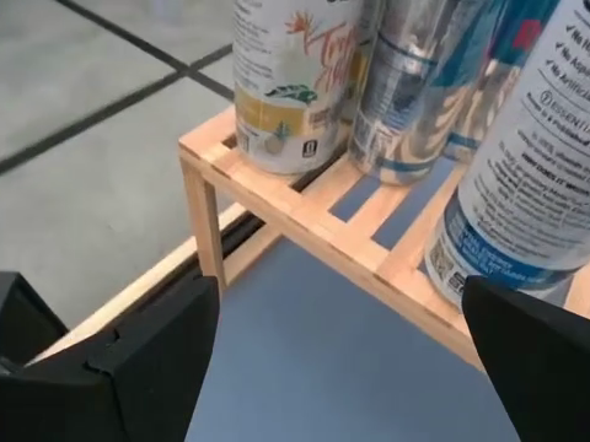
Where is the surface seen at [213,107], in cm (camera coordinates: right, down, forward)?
(-37.8, -52.7, 186.1)

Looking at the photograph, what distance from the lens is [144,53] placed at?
210.1 centimetres

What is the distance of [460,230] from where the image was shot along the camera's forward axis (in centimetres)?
16.3

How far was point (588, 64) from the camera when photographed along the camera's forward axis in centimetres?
9.8

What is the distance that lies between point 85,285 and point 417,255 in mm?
1298

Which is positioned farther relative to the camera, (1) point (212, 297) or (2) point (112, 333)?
(1) point (212, 297)

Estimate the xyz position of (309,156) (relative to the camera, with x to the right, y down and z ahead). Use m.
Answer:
(0.008, -0.034, 0.214)

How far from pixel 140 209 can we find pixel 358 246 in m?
1.392

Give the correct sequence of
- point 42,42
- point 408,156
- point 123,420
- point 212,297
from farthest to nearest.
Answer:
1. point 42,42
2. point 408,156
3. point 212,297
4. point 123,420

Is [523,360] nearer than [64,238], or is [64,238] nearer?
[523,360]

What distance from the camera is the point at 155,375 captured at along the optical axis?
0.234 feet

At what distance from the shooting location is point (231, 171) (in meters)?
0.227

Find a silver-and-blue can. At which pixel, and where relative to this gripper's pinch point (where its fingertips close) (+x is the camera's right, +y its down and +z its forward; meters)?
(572, 136), offset (0.065, -0.044, 0.000)

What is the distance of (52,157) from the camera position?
158.6 cm

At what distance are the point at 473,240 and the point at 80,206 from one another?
1545mm

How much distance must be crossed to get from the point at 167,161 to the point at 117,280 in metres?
0.551

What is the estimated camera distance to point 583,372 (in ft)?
0.213

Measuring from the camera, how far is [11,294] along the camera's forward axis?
0.658 metres
